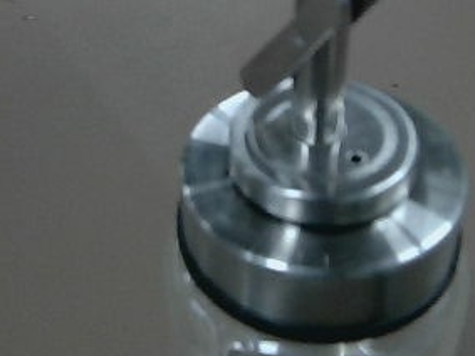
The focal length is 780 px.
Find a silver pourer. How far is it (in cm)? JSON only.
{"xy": [321, 207], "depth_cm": 16.3}
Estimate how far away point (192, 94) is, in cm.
41.3
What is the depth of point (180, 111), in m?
0.403
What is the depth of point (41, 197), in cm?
35.9
